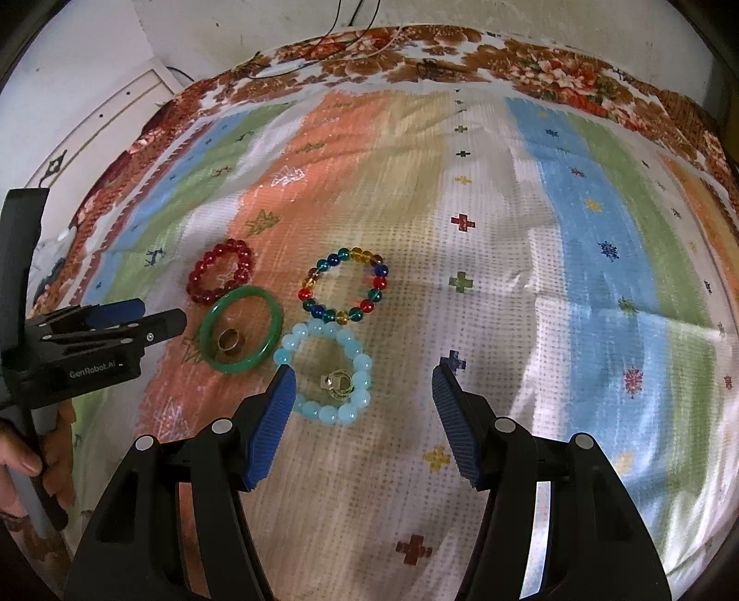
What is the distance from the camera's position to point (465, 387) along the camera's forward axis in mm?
155

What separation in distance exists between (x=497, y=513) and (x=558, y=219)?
23.8 cm

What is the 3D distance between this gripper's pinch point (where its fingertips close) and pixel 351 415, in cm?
4.1

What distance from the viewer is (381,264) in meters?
0.20

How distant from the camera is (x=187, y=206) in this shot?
309 millimetres

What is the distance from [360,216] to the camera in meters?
0.24

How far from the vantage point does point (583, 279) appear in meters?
0.17

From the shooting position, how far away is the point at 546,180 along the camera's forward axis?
226mm

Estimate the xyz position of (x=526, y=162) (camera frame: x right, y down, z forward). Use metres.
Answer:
(0.170, -0.152, 0.244)

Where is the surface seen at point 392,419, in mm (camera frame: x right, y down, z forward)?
(14, 67, 154)

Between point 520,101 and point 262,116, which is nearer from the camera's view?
point 520,101

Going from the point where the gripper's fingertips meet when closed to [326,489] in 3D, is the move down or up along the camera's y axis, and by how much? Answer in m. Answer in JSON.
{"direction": "down", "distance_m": 0.071}

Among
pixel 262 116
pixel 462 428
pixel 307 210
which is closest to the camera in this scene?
pixel 462 428

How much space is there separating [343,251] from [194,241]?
0.18 metres

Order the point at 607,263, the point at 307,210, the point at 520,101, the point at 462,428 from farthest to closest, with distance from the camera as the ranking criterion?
the point at 520,101 → the point at 307,210 → the point at 607,263 → the point at 462,428

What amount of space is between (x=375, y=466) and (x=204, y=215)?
0.31 metres

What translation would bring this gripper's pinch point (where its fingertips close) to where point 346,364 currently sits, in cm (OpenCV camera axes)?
(-1.5, 0.2, 4.8)

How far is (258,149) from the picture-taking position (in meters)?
0.35

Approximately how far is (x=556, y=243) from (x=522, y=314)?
0.08 metres

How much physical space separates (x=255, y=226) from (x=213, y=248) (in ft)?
0.16

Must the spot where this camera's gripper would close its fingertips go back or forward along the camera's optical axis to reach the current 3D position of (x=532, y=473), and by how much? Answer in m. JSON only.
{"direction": "back", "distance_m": 0.075}

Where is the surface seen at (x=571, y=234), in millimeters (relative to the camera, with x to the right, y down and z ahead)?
(171, -58, 191)

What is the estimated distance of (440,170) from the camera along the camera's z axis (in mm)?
254

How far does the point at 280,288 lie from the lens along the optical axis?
0.21 metres

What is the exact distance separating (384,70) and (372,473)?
68.0cm

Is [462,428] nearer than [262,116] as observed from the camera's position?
Yes

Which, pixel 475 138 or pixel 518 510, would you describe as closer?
pixel 518 510
